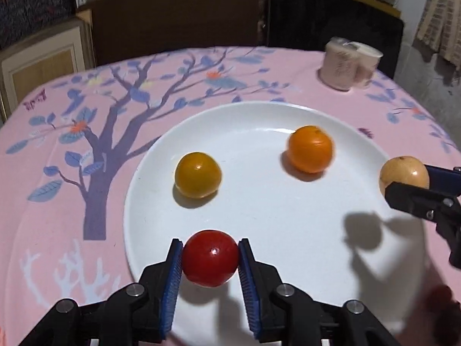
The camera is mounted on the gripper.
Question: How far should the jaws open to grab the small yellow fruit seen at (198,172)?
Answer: 3.6cm

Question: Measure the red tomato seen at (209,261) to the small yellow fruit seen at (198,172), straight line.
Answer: 8.4cm

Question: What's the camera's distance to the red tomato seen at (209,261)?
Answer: 10.7cm

